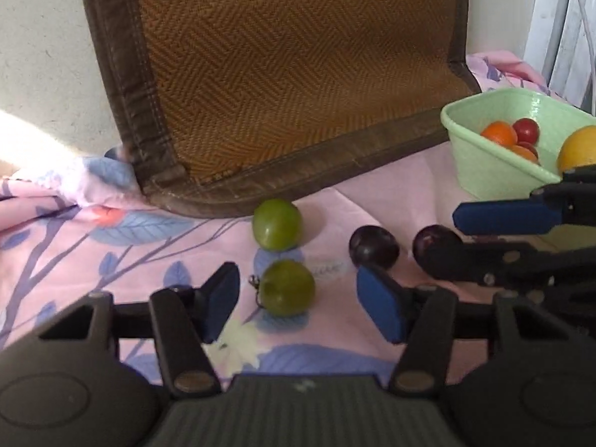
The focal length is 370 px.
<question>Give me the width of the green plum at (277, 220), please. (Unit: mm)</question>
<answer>Approximately 28 millimetres.</answer>
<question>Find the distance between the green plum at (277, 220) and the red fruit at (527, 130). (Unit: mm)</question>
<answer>My estimate is 258 millimetres.</answer>
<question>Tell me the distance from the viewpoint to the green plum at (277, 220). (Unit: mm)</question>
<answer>It's 201 millimetres away.</answer>
